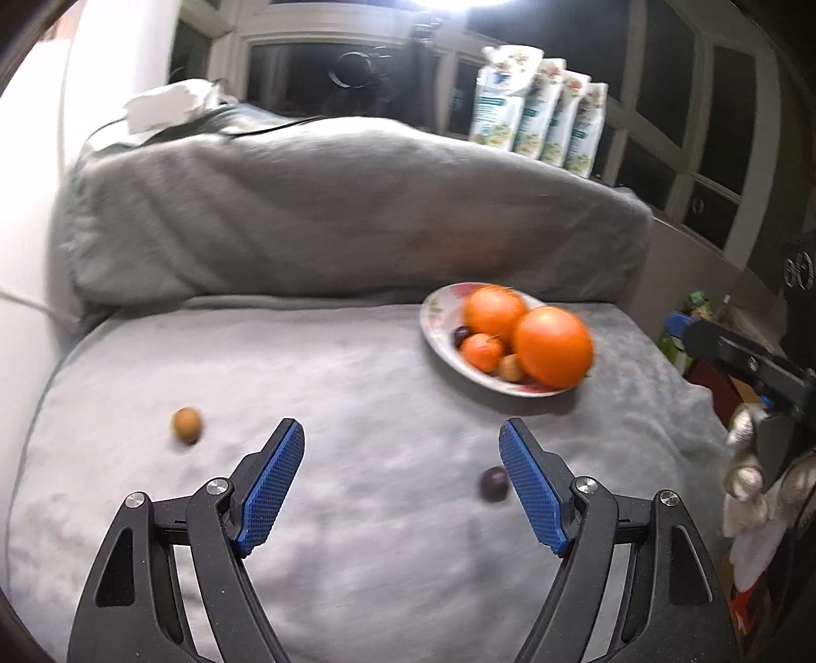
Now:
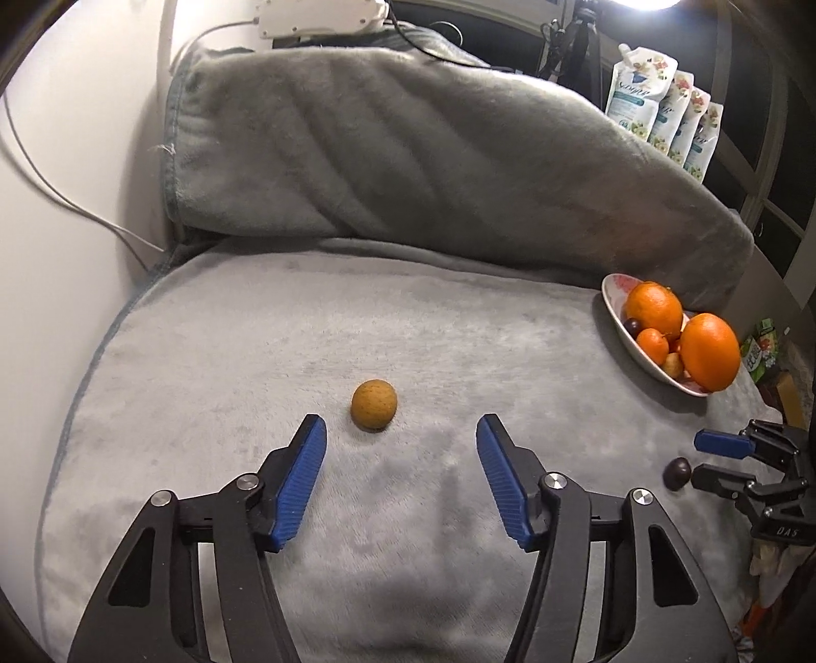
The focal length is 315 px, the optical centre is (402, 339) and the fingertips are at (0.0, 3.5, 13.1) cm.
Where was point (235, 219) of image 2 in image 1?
[121, 293]
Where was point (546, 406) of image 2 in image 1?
[330, 422]
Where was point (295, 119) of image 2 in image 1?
[148, 209]
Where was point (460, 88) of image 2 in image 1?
[249, 158]
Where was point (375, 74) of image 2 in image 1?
[191, 162]
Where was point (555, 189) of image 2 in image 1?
[356, 221]
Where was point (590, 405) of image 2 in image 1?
[384, 419]
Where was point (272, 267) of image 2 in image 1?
[148, 328]
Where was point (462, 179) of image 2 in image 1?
[270, 233]
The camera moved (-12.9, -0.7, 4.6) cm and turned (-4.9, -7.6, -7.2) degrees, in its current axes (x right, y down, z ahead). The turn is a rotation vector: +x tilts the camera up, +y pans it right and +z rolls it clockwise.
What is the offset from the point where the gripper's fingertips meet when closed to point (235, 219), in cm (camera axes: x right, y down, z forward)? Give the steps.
Same point in image 1: (121, 293)
Lens distortion: too large to triangulate
Estimated depth ≈ 23.2 cm
Right of the camera ≈ -14.6 cm
Down from the camera ≈ -10.4 cm
Offset = (right, down, depth) - fingertips = (-14.6, -10.4, 23.2) - (0.0, 3.5, 13.1) = (-14.6, -13.9, 10.1) cm
Between the fingers? no
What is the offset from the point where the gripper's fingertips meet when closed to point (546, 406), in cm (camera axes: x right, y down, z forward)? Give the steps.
Same point in image 1: (330, 422)
Lens distortion: too large to triangulate
Estimated depth ≈ 19.5 cm
Right of the camera ≈ 9.8 cm
Down from the camera ≈ 4.6 cm
Offset = (right, down, depth) - fingertips = (9.8, 4.6, 19.5) - (0.0, 3.5, 13.1) = (9.8, 1.1, 6.4) cm
Between the fingers? no
